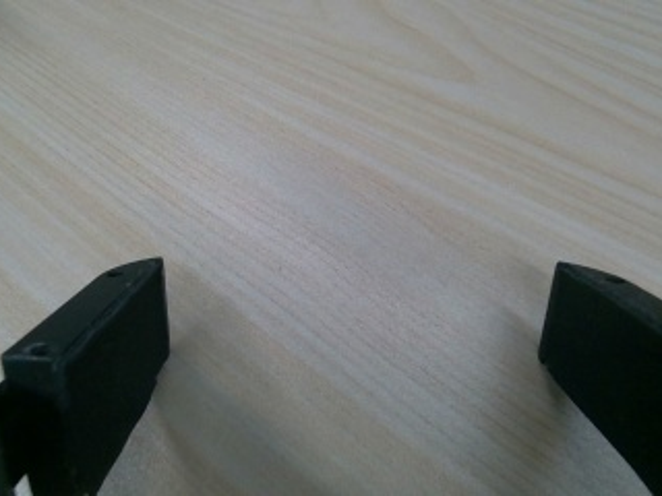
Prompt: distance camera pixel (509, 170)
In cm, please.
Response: 13.0 centimetres.

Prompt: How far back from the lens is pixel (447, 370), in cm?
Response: Approximately 10.2 centimetres.

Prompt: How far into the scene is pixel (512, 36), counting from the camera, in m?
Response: About 0.157 metres.

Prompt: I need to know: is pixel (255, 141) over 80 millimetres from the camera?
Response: yep

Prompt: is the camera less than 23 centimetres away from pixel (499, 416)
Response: yep

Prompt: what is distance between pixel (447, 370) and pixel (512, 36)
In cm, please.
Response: Best guess: 12.0 centimetres.

